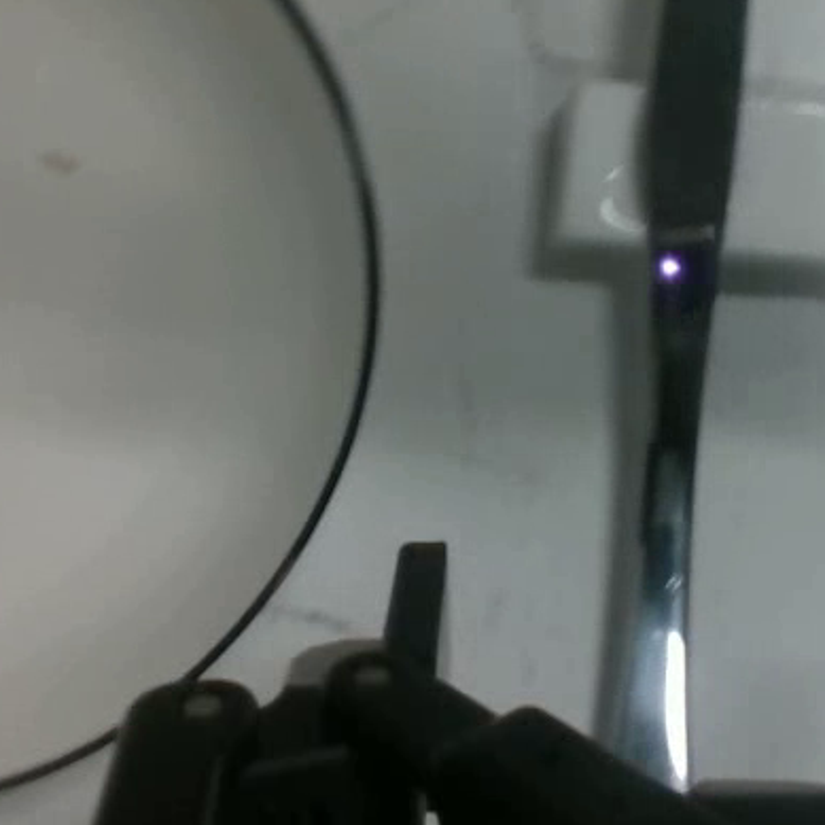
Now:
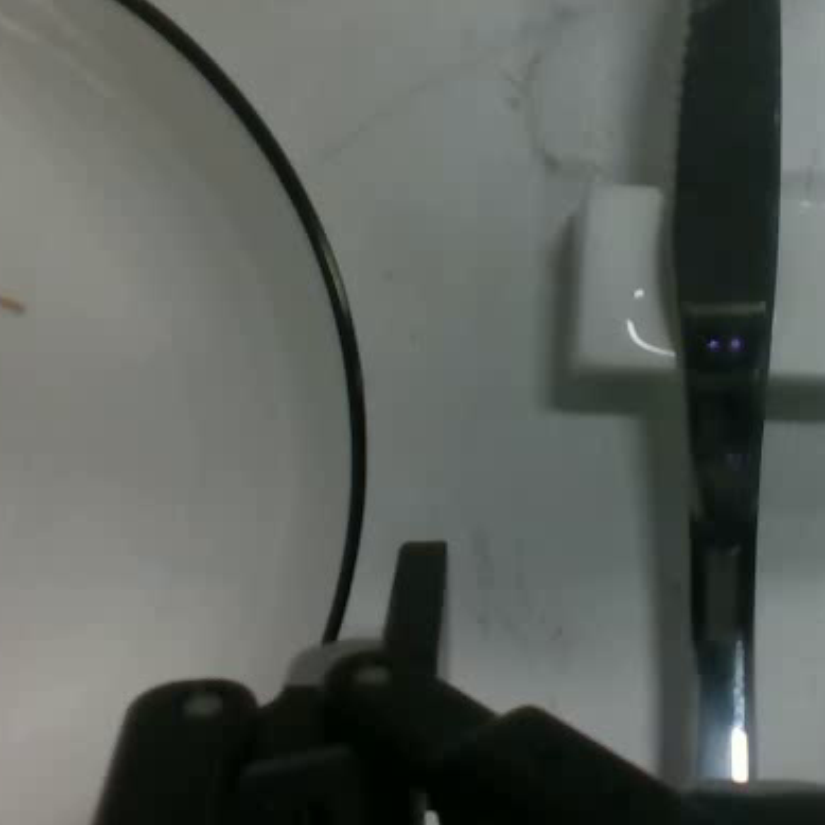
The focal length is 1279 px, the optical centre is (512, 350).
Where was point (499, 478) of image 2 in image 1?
[486, 333]
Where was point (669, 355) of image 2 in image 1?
[639, 233]
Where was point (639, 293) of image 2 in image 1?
[616, 174]
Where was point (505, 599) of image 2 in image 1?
[487, 436]
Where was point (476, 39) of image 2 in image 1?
out of view
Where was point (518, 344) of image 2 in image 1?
[507, 217]
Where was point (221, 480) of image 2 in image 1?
[244, 323]
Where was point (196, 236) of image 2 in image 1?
[226, 106]
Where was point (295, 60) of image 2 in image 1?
out of view
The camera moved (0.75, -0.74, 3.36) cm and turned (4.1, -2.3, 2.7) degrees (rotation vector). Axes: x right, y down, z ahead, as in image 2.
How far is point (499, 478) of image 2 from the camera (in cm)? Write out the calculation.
In image 1: (486, 333)
Lens distortion: small
Without the rotation = (486, 333) rotated by (-4.1, 2.3, -2.7) degrees = (539, 425)
Shift in y = 425 - 478 = -53 px
Pixels from centre = 425 - 350 = 75 px
Depth = (focal length × move down - pixels from centre × move ahead) / shift = (1279 × (-0.74) - 75 × 3.36) / (-53) = (-946.46 - 252) / (-53) = -1198.46 / (-53) = 22.6 cm
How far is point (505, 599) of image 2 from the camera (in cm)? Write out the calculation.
In image 1: (487, 436)
Lens distortion: small
Without the rotation = (487, 436) rotated by (-4.1, 2.3, -2.7) degrees = (545, 528)
Shift in y = 528 - 599 = -71 px
Pixels from centre = 528 - 350 = 178 px
Depth = (focal length × move down - pixels from centre × move ahead) / shift = (1279 × (-0.74) - 178 × 3.36) / (-71) = (-946.46 - 598.08) / (-71) = -1544.54 / (-71) = 21.8 cm
